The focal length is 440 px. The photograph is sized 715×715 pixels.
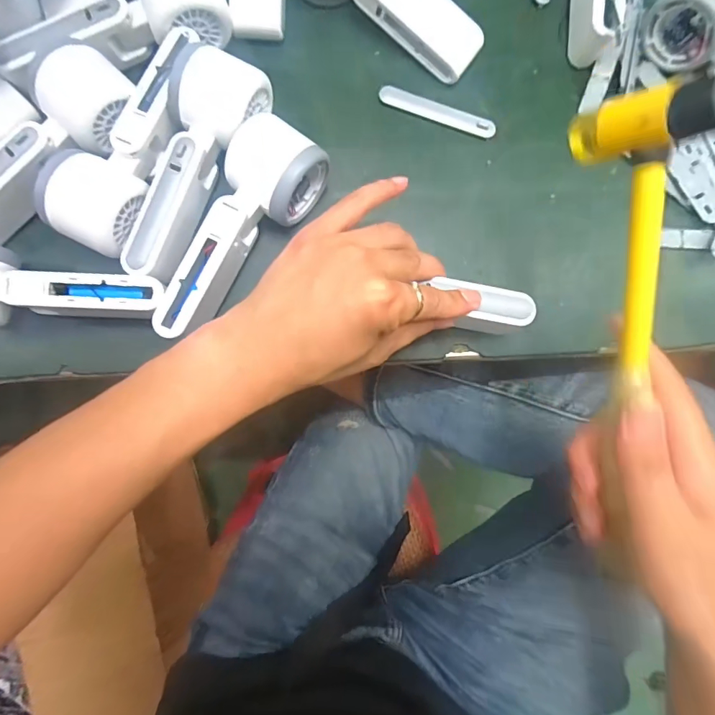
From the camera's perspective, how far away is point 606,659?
14.84 inches

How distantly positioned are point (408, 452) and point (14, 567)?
0.38 meters

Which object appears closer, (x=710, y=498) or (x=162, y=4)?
(x=710, y=498)

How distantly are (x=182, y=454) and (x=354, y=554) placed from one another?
0.26m

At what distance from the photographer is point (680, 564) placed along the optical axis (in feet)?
0.67

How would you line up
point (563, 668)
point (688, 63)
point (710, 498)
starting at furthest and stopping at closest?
1. point (563, 668)
2. point (688, 63)
3. point (710, 498)

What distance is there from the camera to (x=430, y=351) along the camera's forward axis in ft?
1.10

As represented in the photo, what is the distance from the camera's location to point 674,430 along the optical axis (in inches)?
8.66

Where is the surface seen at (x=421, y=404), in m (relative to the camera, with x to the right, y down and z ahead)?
(0.064, 0.048, 0.445)

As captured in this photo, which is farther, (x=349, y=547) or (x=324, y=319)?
(x=349, y=547)

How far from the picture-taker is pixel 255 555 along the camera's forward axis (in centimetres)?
43.5

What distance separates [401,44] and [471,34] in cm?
5.3

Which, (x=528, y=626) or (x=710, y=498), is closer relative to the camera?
(x=710, y=498)

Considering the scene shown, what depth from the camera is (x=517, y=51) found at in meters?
0.36

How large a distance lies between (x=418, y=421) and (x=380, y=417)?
0.140 feet

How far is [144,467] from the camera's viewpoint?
0.765ft

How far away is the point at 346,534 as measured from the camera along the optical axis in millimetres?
441

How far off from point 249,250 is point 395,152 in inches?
5.51

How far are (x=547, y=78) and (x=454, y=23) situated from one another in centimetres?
8.8

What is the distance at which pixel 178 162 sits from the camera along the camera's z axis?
0.977ft

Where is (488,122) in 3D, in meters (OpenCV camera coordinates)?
(0.103, -0.185, 0.347)

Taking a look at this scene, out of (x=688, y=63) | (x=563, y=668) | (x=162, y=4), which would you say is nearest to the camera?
(x=162, y=4)

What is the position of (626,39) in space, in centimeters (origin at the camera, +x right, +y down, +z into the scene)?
(21.6, -25.5, 35.4)
